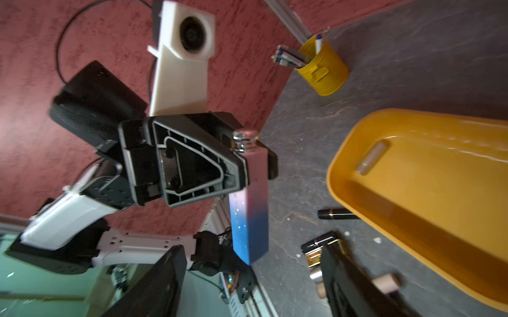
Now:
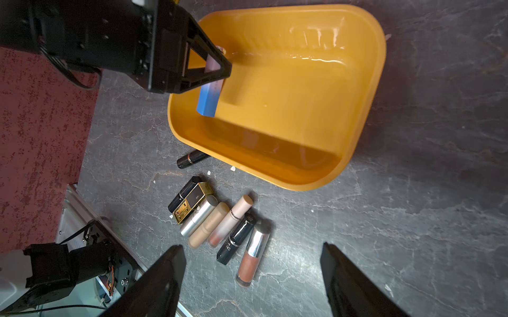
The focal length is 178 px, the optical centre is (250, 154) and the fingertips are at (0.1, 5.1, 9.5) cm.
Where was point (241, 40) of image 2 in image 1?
[404, 128]
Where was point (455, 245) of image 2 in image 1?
out of view
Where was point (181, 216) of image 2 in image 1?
[312, 261]
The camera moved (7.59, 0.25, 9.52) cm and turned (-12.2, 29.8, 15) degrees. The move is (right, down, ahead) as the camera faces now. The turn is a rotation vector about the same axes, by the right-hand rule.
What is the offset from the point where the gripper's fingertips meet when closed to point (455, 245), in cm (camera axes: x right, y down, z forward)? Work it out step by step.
Same point in image 1: out of view, so can't triangulate
Depth by eye ≈ 16.1 cm
Right of the camera ≈ 18.6 cm
Down from the camera ≈ 7.7 cm
Offset = (right, down, depth) - fingertips = (18.6, 7.7, 16.1) - (0.1, 5.1, 9.5) = (18.5, 2.6, 6.6) cm
Between the fingers? no
